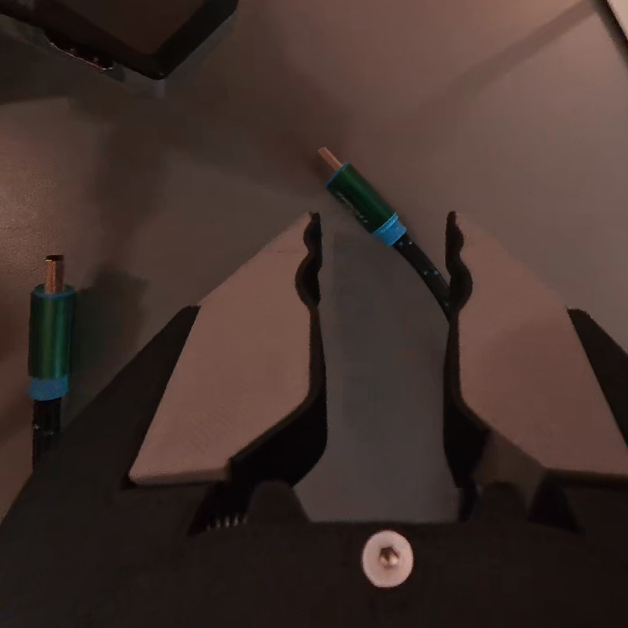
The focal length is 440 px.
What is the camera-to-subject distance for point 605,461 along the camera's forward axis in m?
0.061

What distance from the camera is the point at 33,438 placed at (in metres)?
0.155

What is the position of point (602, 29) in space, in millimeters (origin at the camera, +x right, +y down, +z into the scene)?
(136, -135, 171)

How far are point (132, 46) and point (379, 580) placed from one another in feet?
0.364

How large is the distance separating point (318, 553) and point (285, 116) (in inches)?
6.02

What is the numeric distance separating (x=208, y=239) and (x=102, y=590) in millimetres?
122

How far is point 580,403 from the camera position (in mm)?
69

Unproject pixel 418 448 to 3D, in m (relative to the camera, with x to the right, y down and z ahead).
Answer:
(0.042, 0.049, 0.171)

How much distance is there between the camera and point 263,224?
0.166 meters

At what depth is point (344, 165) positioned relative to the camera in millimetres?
153

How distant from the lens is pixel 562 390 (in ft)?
0.234

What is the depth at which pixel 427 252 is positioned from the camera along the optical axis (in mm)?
169

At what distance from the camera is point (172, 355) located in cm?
8.8

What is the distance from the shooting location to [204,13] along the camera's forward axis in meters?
0.105

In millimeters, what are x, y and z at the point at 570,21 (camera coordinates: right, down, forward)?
(119, -137, 170)
